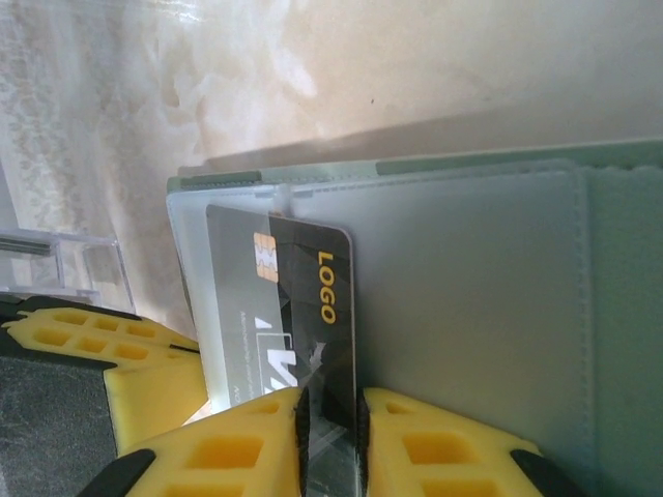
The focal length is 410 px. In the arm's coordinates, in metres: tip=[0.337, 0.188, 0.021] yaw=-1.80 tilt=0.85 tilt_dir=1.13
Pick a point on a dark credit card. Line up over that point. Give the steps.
Dark credit card: pixel (300, 300)
Spot straight below the gripper: (334, 406)
Gap right in the image ≈ -0.010 m
Gap up in the image ≈ 0.023 m
Image right, in the arm's axes = (cos(yaw), sin(yaw)) = (cos(-1.80), sin(-1.80)) = (-0.227, -0.974)
Image up, in the arm's axes = (-sin(yaw), cos(yaw)) = (0.974, -0.227)
Move = gap right × image right + gap up × image up = -0.010 × (-0.227, -0.974) + 0.023 × (0.974, -0.227) = (0.025, 0.005) m
Target = tip + move = (0.337, 0.188) + (0.025, 0.005) = (0.362, 0.193) m
Distance to move = √(0.025² + 0.005²) = 0.025 m
Lined up already (within 0.02 m)? 0.025 ≥ 0.02, so no
